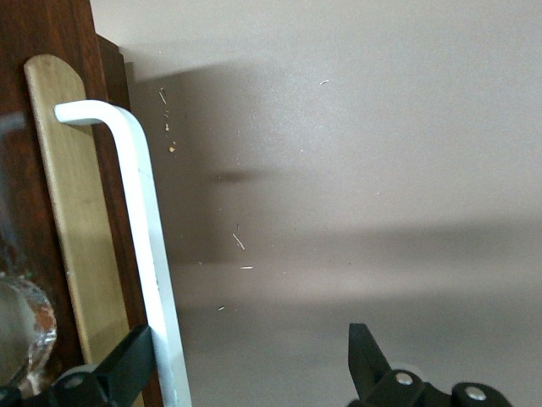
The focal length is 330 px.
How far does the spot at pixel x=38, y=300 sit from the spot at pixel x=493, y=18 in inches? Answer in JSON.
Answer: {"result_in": 12.5}
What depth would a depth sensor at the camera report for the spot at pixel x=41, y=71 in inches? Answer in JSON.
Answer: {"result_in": 5.4}
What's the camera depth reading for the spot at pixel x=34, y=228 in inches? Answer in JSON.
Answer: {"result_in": 5.2}
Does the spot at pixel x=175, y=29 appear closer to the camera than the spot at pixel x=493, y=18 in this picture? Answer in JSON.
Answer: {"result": false}
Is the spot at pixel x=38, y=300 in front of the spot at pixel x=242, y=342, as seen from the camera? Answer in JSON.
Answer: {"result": true}
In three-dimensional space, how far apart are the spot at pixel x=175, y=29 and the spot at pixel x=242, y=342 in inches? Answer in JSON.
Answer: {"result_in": 11.2}
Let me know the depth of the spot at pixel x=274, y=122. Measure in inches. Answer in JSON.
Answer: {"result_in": 10.7}
